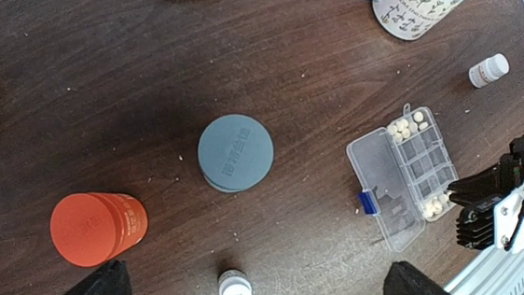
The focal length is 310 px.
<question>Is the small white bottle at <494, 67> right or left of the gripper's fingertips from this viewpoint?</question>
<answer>right</answer>
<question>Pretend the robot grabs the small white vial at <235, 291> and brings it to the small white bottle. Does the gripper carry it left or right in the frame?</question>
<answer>right</answer>
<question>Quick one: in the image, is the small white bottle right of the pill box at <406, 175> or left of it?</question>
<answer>right</answer>
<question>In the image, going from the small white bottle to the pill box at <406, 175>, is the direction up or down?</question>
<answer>down</answer>
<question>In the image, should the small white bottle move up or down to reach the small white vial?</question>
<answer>down</answer>
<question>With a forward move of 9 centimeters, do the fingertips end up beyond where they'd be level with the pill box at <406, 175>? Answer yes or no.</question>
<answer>no</answer>
